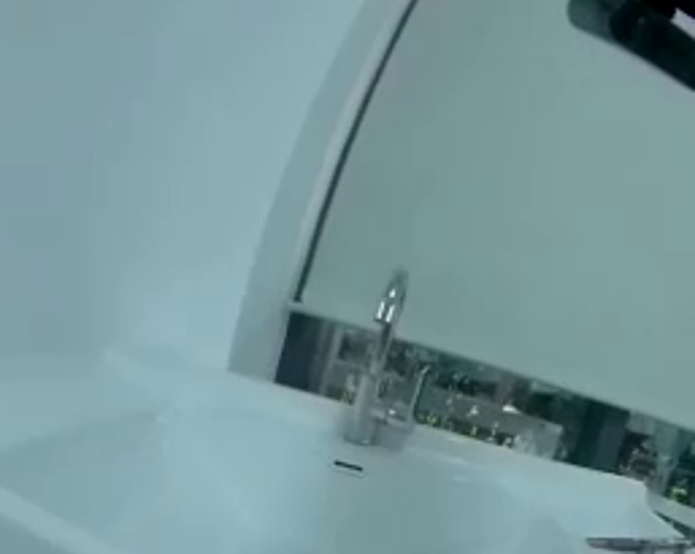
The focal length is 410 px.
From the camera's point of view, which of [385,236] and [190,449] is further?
[385,236]

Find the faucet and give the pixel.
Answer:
(382,333)

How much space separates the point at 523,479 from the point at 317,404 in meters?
0.354

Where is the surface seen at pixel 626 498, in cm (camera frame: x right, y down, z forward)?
(44.8, 34.8, 49.6)

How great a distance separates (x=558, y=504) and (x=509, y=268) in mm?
476

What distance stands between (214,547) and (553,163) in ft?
2.991

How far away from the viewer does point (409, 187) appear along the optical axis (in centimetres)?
87.3

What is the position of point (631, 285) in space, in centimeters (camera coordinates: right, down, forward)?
(58.4, -1.7, 74.5)

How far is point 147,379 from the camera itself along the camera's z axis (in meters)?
0.677

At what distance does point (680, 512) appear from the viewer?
0.961 metres

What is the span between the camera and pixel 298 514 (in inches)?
19.80

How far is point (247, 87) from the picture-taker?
80.7 cm

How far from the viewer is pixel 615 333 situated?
73.3 cm

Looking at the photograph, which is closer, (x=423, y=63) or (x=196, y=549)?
(x=196, y=549)

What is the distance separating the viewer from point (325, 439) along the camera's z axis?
0.585m

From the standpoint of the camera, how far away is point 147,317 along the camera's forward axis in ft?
2.513

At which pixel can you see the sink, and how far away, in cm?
[139, 479], 48.6 cm

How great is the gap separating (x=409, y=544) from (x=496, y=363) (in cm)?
42.8

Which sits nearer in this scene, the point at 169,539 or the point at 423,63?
the point at 169,539
